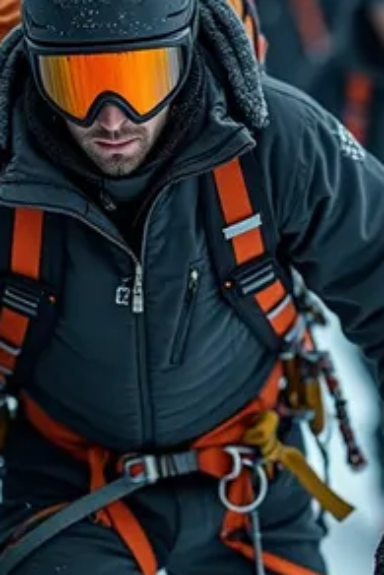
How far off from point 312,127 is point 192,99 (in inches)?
8.8

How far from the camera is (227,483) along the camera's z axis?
88.1 inches

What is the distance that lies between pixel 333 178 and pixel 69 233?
41 centimetres

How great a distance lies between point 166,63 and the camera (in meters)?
1.87

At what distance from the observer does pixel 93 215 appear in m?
1.89

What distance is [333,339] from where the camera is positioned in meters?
6.55

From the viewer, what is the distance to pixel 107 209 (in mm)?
1977

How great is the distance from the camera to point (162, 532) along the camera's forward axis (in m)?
2.19

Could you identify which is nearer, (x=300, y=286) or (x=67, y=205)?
(x=67, y=205)

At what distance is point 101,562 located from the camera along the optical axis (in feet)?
6.86

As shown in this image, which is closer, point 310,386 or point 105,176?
point 105,176

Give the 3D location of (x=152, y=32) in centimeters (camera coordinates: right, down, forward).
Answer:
(-5, -35, 183)

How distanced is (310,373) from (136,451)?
0.35 metres

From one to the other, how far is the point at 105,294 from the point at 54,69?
0.35 meters

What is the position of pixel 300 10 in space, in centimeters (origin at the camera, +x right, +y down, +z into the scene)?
(45, -115, 560)

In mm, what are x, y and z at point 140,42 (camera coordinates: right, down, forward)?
(-69, -332, 1824)

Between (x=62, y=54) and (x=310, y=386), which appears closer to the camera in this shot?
(x=62, y=54)

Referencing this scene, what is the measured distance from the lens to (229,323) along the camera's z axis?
2.10 metres

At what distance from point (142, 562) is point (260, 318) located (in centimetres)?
43

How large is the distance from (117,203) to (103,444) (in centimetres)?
42

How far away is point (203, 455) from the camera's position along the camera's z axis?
2197mm
